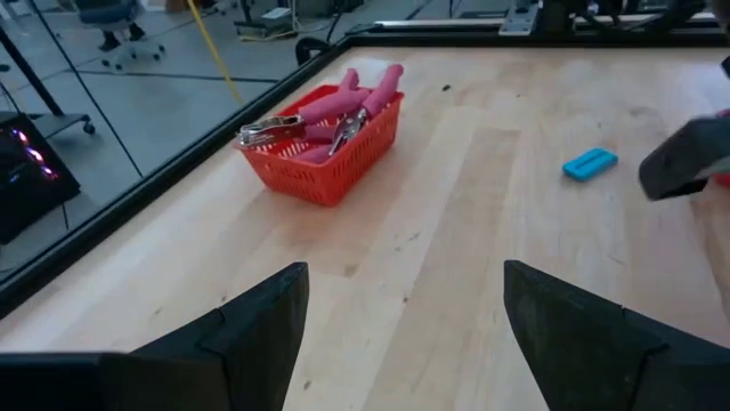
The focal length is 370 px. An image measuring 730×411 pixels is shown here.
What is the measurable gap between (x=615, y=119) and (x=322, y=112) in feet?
1.045

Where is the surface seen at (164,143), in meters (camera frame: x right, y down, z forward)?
(-1.370, -0.448, 2.472)

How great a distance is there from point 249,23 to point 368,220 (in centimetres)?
472.0

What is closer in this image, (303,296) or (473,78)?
(303,296)

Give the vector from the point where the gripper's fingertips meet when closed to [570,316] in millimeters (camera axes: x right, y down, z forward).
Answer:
(31, 3, -35)

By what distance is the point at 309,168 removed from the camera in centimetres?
31.2

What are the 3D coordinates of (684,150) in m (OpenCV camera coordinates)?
(0.131, -0.025, 0.151)

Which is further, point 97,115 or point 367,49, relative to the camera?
point 97,115

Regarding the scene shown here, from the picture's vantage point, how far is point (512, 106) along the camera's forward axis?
1.485 feet

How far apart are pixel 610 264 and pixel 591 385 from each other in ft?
0.747

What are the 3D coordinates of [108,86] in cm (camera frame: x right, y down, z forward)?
(-254.2, -121.1, 358.4)

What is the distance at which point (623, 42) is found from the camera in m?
0.552

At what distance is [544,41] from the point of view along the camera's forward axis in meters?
0.591

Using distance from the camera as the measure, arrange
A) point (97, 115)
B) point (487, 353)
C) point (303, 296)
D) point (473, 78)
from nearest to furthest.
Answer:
point (303, 296), point (487, 353), point (473, 78), point (97, 115)

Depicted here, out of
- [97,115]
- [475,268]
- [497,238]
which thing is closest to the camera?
[475,268]

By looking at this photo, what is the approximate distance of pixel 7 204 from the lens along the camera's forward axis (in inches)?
72.11

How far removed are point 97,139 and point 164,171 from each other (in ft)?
9.386

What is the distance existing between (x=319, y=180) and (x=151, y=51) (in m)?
4.972

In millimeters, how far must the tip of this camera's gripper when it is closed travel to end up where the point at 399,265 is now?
175

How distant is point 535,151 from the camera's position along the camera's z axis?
0.375 metres

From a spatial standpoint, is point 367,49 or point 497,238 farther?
point 367,49

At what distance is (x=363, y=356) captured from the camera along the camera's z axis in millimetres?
229

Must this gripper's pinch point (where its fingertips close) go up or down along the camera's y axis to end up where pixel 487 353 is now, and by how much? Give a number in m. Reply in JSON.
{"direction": "down", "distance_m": 0.067}

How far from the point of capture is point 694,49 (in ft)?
1.679

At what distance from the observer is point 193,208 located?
1.234 feet

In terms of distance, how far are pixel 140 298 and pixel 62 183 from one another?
7.630 feet

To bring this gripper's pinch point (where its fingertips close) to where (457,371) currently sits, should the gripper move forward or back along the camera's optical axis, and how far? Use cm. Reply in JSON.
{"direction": "forward", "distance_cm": 10.5}
